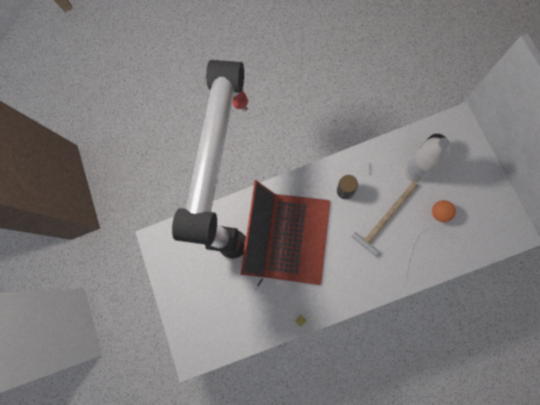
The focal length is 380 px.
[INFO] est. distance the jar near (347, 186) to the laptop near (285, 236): 1.0 ft
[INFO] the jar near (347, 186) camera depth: 4.4 ft
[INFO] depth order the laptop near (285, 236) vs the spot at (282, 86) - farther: The spot at (282, 86)
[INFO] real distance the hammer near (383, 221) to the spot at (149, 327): 4.6 ft
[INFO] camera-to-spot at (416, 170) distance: 4.4 ft
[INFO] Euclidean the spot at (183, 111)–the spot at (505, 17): 6.4 ft
